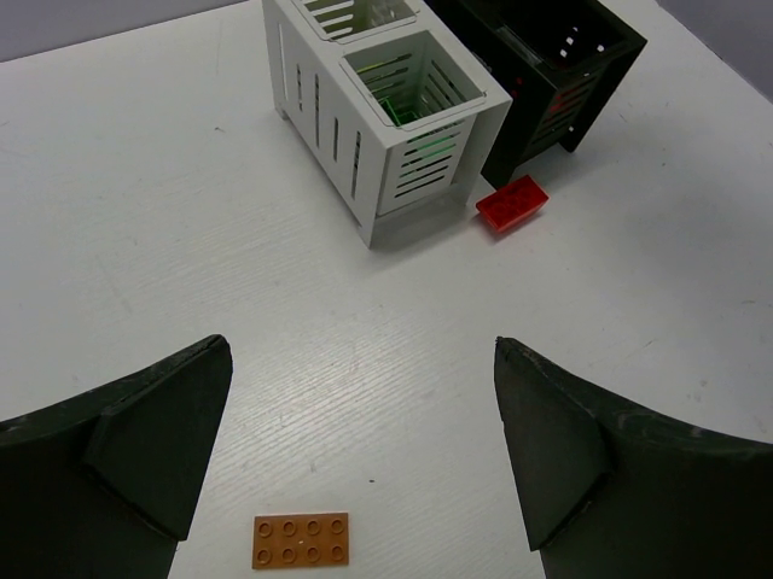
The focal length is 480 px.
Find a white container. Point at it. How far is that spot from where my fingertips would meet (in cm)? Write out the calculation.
Where the fingertips would meet: at (360, 347), depth ≈ 14.9 cm
White container: at (425, 138), depth ≈ 32.3 cm
Forward = object depth - fingertip depth = 32.3 - 14.9 = 17.4 cm
Right of the fingertips ≈ 3.8 cm
Down from the fingertips ≈ -12.3 cm
Total distance = √(forward² + right² + down²) = √(17.4² + 3.8² + (-12.3)²) = 21.6 cm
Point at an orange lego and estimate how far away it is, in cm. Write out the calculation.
Pixel: (288, 542)
Edge pixels: (254, 543), (348, 539)
Apparent span = √((348 - 254)² + (543 - 539)²) = 94 px
Actual span ≈ 6.2 cm
Depth = focal length · actual span / apparent span = 480 · 6.2 / 94 = 31.7 cm
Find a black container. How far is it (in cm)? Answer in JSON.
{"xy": [564, 51], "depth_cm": 43.1}
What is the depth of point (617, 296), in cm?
42.5
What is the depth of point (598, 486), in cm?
7.8
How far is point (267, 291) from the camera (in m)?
0.396
